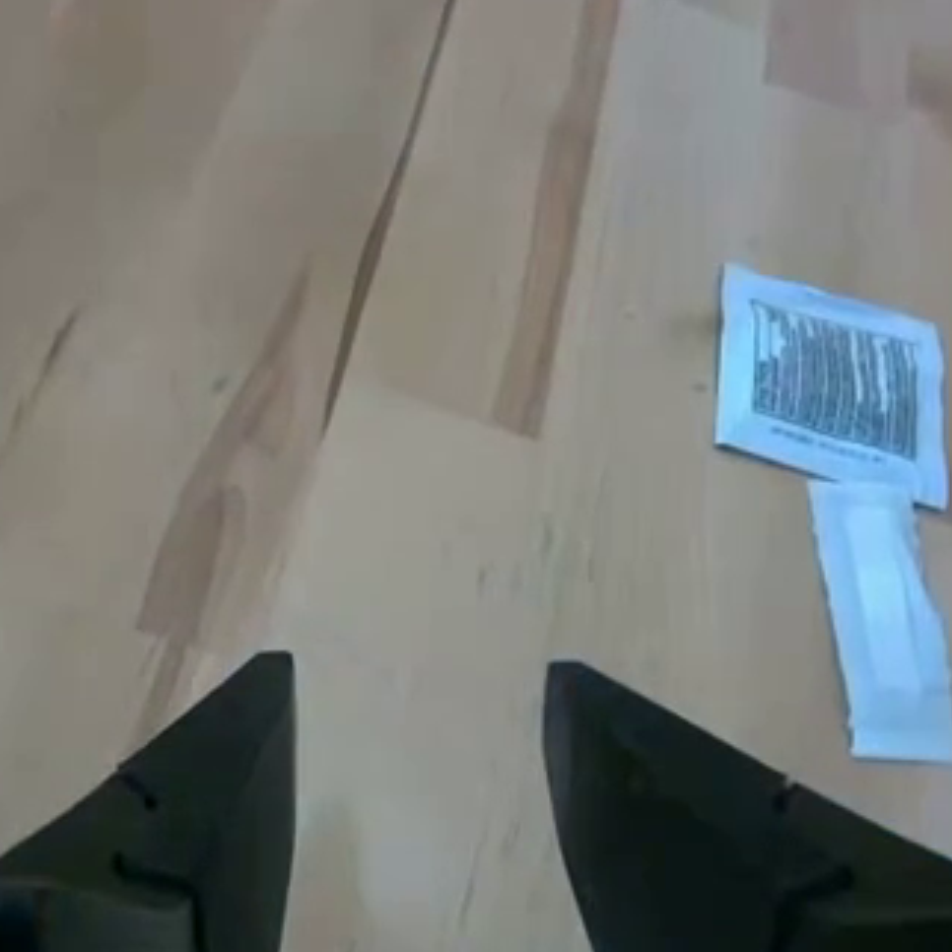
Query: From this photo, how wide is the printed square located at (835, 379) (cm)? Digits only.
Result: 5.5
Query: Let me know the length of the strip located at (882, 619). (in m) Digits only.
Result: 0.060
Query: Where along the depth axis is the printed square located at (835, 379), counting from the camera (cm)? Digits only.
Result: 22.2
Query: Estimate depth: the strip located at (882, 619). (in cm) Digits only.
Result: 19.9
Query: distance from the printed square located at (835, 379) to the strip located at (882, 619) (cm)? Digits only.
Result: 5.8
